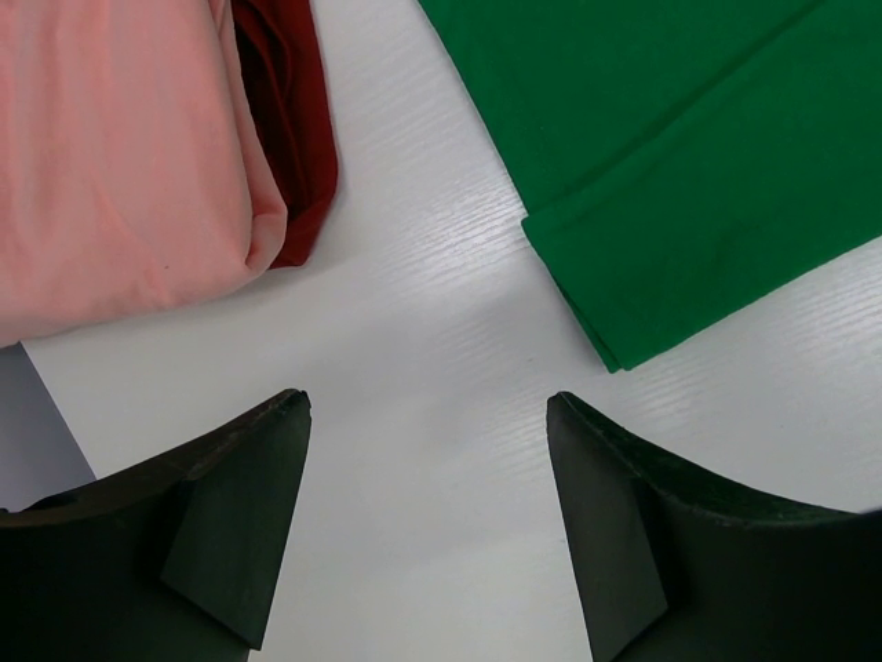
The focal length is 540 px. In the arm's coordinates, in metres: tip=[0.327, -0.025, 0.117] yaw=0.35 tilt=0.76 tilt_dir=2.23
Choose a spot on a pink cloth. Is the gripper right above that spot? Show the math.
Pink cloth: pixel (142, 206)
Spot straight below the gripper: (496, 336)
Offset right in the image: about -0.134 m
Offset up in the image: about 0.059 m
Image right, in the arm's axes = (cos(yaw), sin(yaw)) = (cos(0.35), sin(0.35)) = (0.939, 0.343)
Image up, in the arm's axes = (-sin(yaw), cos(yaw)) = (-0.343, 0.939)
Move = offset right * image right + offset up * image up = -0.134 * (0.939, 0.343) + 0.059 * (-0.343, 0.939) = (-0.146, 0.009) m
Target = tip + move = (0.327, -0.025) + (-0.146, 0.009) = (0.181, -0.016) m
Length of the move = sqrt((-0.146)^2 + 0.009^2) = 0.146 m
Lined up (within 0.02 m)? 0.146 >= 0.02, so no
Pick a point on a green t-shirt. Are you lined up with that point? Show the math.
Green t-shirt: pixel (691, 144)
Spot straight below the gripper: (496, 336)
Offset right in the image: about 0.077 m
Offset up in the image: about 0.079 m
Image right, in the arm's axes = (cos(yaw), sin(yaw)) = (cos(0.35), sin(0.35)) = (0.939, 0.343)
Image up, in the arm's axes = (-sin(yaw), cos(yaw)) = (-0.343, 0.939)
Move = offset right * image right + offset up * image up = 0.077 * (0.939, 0.343) + 0.079 * (-0.343, 0.939) = (0.045, 0.101) m
Target = tip + move = (0.327, -0.025) + (0.045, 0.101) = (0.372, 0.076) m
Length of the move = sqrt(0.045^2 + 0.101^2) = 0.111 m
Lined up (within 0.02 m)? 0.111 >= 0.02, so no
